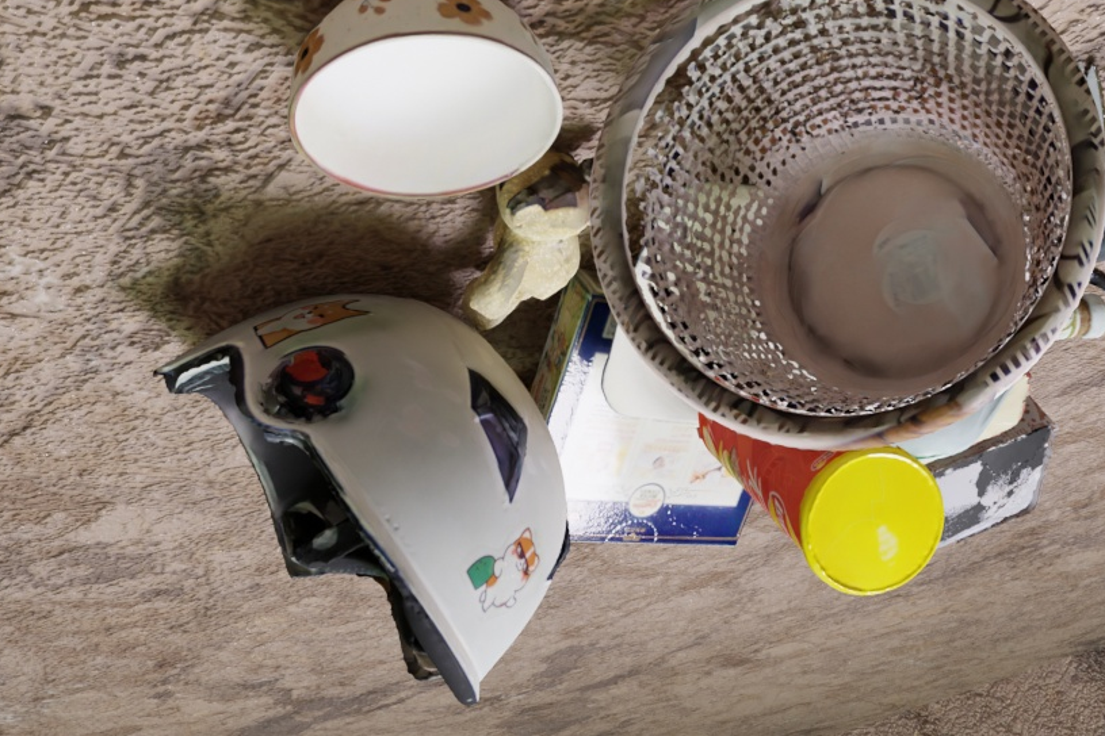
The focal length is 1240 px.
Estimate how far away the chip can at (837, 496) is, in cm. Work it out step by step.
Edge pixels: (706, 447), (940, 490)
Actual size across the line of sight ~ 12.9 cm
Size in pixels = sqrt((940 - 706)**2 + (490 - 447)**2) = 238 px
Distance from the camera = focal length * actual size / size in pixels = 1240 * 12.9 / 238 = 67.2 cm
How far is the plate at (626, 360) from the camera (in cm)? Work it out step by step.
Edge pixels: (588, 162), (693, 421)
Actual size across the line of sight ~ 17.3 cm
Size in pixels = sqrt((693 - 588)**2 + (421 - 162)**2) = 279 px
Distance from the camera = focal length * actual size / size in pixels = 1240 * 17.3 / 279 = 76.9 cm
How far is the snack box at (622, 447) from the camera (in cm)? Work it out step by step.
Edge pixels: (564, 289), (735, 544)
Actual size across the line of sight ~ 20.7 cm
Size in pixels = sqrt((735 - 564)**2 + (544 - 289)**2) = 307 px
Distance from the camera = focal length * actual size / size in pixels = 1240 * 20.7 / 307 = 83.6 cm
